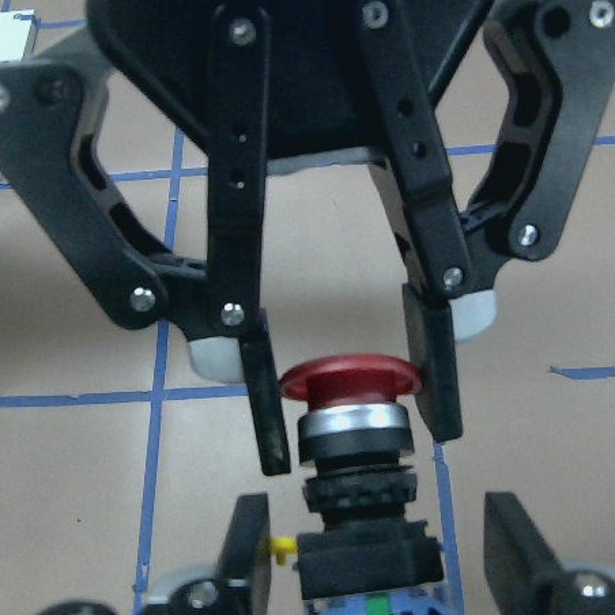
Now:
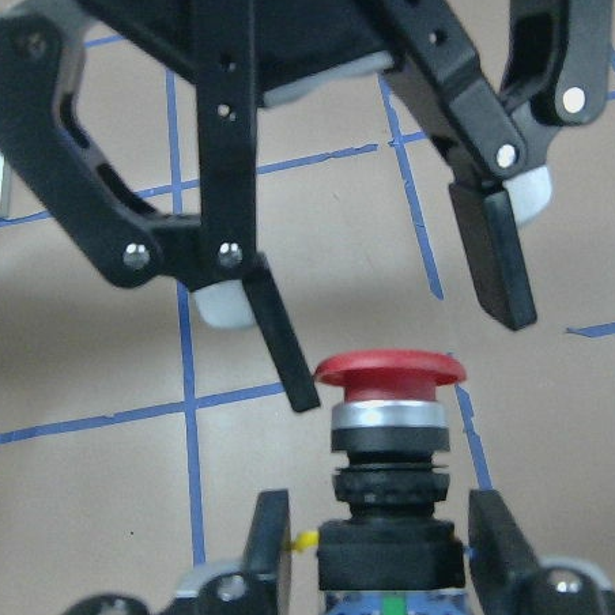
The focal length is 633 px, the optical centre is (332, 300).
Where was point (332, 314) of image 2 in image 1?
[315, 322]
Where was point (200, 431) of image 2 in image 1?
[164, 424]
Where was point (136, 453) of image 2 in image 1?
[96, 438]
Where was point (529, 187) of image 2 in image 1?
moved
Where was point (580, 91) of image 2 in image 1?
moved
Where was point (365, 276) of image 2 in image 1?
[354, 288]
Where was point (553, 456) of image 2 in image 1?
[520, 495]
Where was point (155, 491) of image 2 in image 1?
[110, 480]
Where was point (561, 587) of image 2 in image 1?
on the gripper
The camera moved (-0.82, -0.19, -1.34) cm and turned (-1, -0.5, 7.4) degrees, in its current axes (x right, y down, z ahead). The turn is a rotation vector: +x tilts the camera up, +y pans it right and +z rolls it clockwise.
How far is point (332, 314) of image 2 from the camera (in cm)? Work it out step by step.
Match in image 1: (315, 322)
Lens distortion: small
Without the rotation = (315, 322) rotated by (1, 0.5, -7.4) degrees = (323, 313)
Disparity in x = 323 - 332 = -9 px, too small to triangulate
Estimated depth ~ 58.9 cm
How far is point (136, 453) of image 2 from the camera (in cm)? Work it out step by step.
Match in image 1: (96, 438)
Lens distortion: small
Without the rotation = (96, 438) rotated by (1, 0.5, -7.4) degrees = (122, 455)
Disparity in x = 122 - 136 = -14 px
Pixels from centre = 122 - 332 = -210 px
Depth = (focal length * move right - pixels from centre * move ahead) / disparity = (633 * (-0.82) - (-210) * (-1.34)) / (-14) = (-519.06 - 281.4) / (-14) = -800.46 / (-14) = 57.2 cm
